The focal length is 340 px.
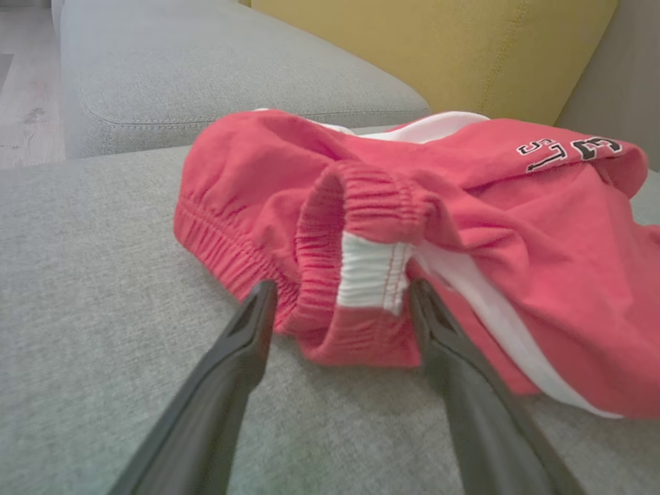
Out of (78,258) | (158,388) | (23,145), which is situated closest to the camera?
(158,388)

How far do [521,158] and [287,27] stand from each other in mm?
865

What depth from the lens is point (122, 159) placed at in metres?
0.227

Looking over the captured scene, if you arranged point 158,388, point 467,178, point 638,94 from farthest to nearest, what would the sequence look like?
point 638,94 → point 467,178 → point 158,388

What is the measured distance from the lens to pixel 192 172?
0.136 meters

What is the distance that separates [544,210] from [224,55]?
0.507 meters

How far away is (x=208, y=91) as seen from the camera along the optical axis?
1.393ft

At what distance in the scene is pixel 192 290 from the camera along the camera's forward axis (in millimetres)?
137

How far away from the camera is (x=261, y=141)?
125 millimetres

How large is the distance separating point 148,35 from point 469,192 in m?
0.609

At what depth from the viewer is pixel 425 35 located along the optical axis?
641 mm

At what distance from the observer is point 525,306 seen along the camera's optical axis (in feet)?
0.380

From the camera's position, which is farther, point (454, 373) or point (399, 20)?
point (399, 20)

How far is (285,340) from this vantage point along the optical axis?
0.122m

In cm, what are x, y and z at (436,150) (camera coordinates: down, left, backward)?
(-5.2, -5.8, -18.2)

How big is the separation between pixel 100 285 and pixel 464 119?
0.218 metres

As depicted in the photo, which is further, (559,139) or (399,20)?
(399,20)

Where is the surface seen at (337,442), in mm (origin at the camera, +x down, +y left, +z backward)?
(59, -2, -98)

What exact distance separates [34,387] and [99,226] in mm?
86

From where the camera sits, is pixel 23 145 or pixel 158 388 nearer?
pixel 158 388

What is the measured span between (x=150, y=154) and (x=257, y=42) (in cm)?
44.2

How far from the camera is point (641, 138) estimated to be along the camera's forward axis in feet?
2.093

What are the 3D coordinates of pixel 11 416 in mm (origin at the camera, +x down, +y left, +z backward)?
(48, 91, -92)
